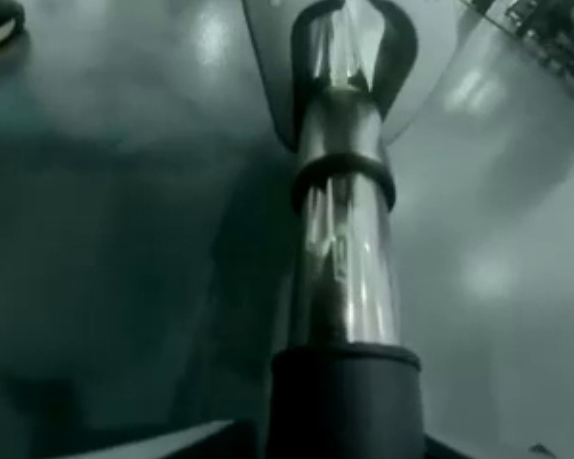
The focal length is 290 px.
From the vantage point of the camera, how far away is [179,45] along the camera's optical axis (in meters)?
0.27

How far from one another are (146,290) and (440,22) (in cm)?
20.3

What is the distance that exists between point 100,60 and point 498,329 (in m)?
0.40

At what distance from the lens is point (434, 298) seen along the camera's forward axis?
0.17 m

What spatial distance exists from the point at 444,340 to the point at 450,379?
0.02 meters

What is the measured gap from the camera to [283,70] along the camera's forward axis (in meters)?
0.15

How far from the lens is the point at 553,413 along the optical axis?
0.13 m

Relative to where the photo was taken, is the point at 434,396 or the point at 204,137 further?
the point at 204,137

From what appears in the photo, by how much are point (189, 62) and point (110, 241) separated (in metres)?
0.19

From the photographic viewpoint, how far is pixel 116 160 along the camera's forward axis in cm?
17.9

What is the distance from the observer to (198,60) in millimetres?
262

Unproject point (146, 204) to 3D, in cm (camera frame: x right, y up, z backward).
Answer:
(-8.2, 1.6, -16.5)

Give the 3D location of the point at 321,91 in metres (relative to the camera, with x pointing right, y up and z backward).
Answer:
(0.018, 0.077, -0.157)

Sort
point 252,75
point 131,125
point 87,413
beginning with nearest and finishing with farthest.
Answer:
point 87,413 < point 131,125 < point 252,75

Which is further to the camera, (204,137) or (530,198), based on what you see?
(530,198)

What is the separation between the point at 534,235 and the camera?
0.767ft

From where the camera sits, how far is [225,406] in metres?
0.12

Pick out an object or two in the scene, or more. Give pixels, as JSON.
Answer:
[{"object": "black collar", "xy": [340, 440]}]
